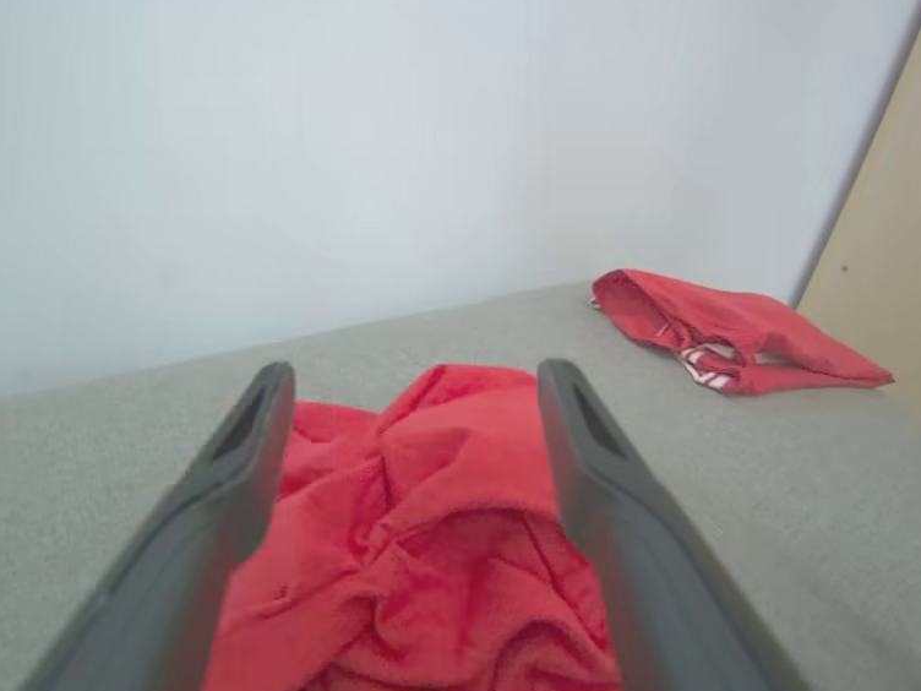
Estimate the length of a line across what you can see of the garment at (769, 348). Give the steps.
Physical size ≈ 24.1 cm
Opposite edges: (607, 316), (889, 373)
Apparent size = √((889 − 607)² + (373 − 316)²) = 288 px
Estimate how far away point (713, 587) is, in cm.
6.4
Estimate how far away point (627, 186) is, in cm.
77.9
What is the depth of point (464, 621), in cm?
16.2
